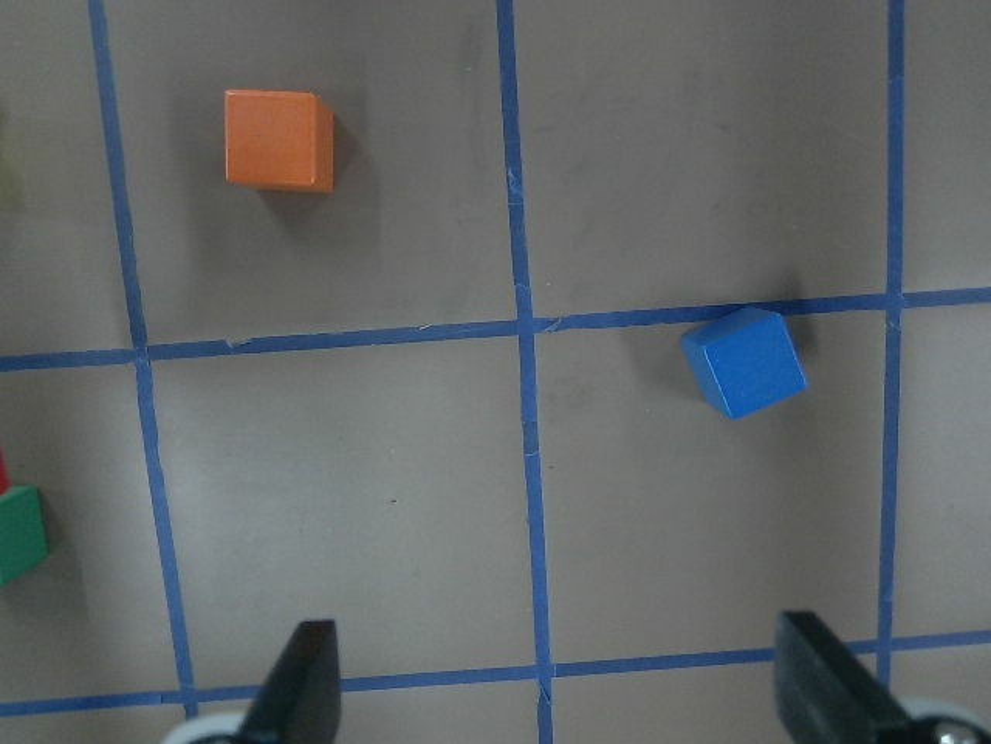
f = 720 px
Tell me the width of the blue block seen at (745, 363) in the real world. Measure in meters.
0.059 m.

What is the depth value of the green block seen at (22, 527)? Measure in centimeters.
45.1 cm.

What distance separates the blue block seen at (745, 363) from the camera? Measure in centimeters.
41.3 cm.

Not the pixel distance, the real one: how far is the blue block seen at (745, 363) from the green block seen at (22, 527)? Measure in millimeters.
458 mm.

